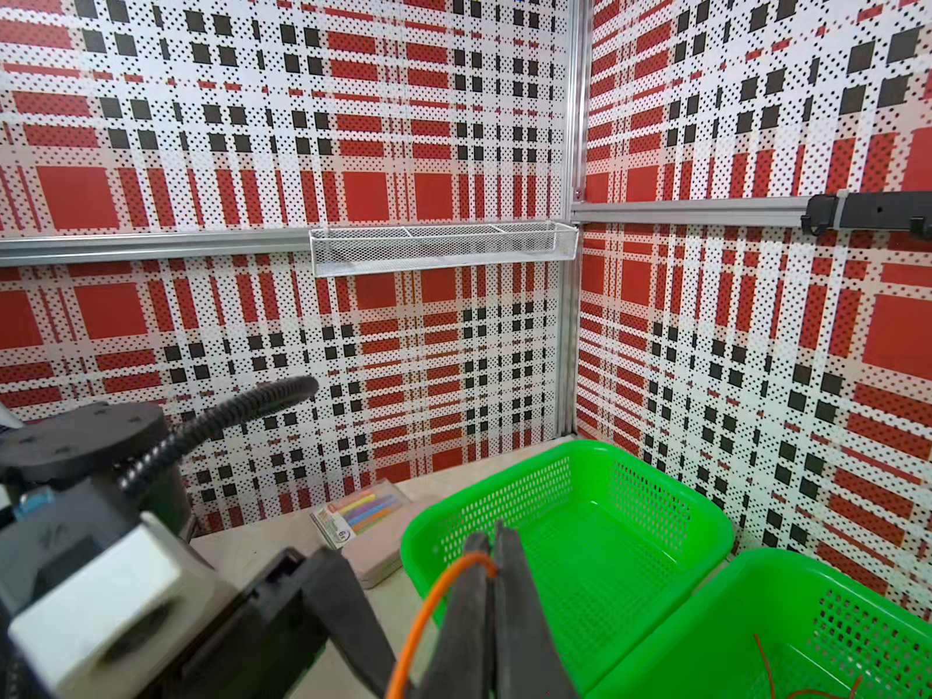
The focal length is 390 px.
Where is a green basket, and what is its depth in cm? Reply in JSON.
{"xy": [622, 537], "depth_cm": 59.3}
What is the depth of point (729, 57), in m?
0.489
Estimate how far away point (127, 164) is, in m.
0.523
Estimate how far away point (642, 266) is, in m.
0.672
